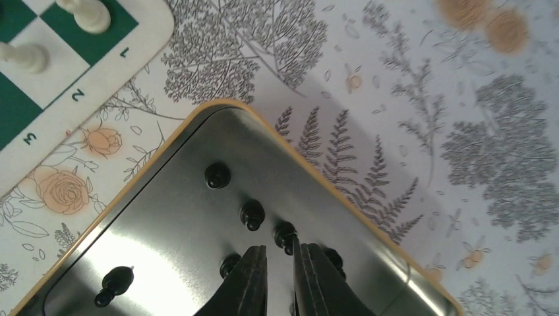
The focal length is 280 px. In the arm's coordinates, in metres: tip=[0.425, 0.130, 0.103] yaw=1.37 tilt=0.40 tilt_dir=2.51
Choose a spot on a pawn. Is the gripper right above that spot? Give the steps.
Pawn: pixel (26, 55)
Spot straight below the gripper: (264, 203)
Error right in the image ≈ -0.130 m
Error up in the image ≈ 0.089 m
Image right, in the arm's axes = (cos(yaw), sin(yaw)) = (cos(1.37), sin(1.37)) = (0.199, 0.980)
Image up, in the arm's axes = (-sin(yaw), cos(yaw)) = (-0.980, 0.199)
Move = error right × image right + error up × image up = -0.130 × (0.199, 0.980) + 0.089 × (-0.980, 0.199) = (-0.113, -0.110) m
New position = tip + move = (0.425, 0.130) + (-0.113, -0.110) = (0.312, 0.020) m
Distance to move = √((-0.113)² + (-0.110)²) = 0.158 m
Lined up (within 0.02 m)? 0.158 ≥ 0.02, so no
